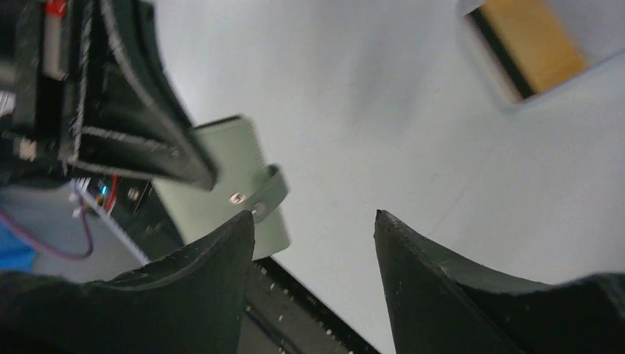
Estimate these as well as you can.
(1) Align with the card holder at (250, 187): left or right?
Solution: Left.
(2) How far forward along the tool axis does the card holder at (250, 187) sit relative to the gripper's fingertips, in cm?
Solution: 5.1 cm.
